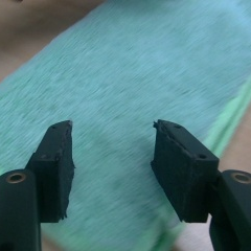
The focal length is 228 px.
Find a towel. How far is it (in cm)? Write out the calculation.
Location: (135, 78)
Endpoints: (43, 50), (225, 147)
Size in the image = √((225 - 43)² + (147 - 50)²) = 206 px
Actual size ≈ 13.7 cm
Distance = focal length × actual size / size in the image = 228 × 13.7 / 206 = 15.2 cm
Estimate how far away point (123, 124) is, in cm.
13.2
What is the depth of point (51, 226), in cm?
8.8
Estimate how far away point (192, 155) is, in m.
0.07
